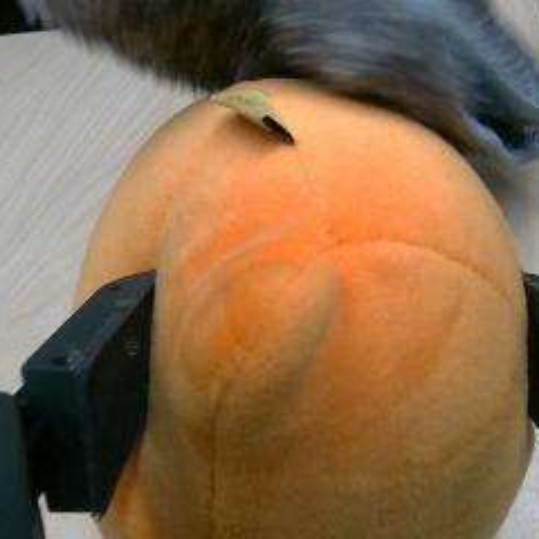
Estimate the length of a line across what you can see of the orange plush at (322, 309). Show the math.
Actual size ~ 5.9 cm
Edge pixels: (156, 309), (524, 309)
Apparent size = 524 - 156 = 368 px
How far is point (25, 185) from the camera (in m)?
0.297
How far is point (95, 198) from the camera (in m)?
0.275
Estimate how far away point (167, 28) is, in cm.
10.7
